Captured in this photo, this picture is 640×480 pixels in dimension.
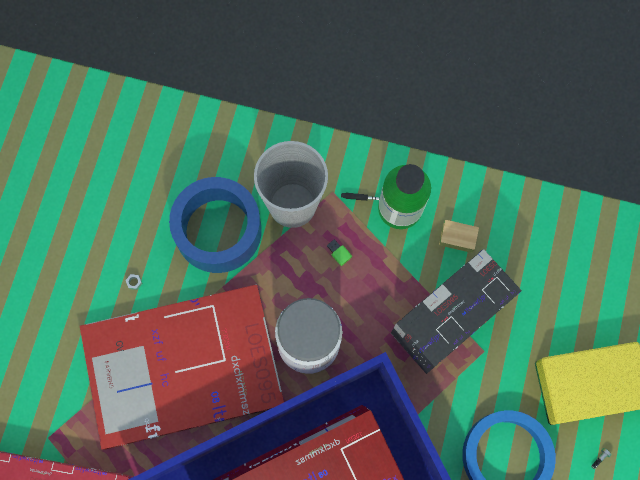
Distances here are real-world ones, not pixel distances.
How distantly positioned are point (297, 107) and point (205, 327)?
3.461ft

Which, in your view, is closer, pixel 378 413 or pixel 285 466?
pixel 285 466

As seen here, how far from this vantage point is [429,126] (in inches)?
79.13

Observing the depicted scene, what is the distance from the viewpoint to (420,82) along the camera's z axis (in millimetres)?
2036

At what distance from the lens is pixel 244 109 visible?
1.13 metres

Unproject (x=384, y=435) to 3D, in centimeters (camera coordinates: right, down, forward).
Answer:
(7.3, 22.0, 102.5)

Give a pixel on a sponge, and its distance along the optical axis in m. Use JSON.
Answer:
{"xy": [590, 383], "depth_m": 1.011}

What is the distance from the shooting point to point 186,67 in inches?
80.23

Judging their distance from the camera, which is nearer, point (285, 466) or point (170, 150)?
point (285, 466)

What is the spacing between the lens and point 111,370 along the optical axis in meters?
1.03

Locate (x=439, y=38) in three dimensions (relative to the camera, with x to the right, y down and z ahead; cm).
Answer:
(27.1, -45.7, 206.4)

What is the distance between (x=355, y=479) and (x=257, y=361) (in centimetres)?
18.1

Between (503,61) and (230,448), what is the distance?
1317 mm

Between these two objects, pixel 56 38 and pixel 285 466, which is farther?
pixel 56 38

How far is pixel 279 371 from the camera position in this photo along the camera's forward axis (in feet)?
3.43

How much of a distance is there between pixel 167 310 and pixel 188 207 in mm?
122

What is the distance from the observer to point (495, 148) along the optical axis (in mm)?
1999

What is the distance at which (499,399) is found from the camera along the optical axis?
3.416 ft
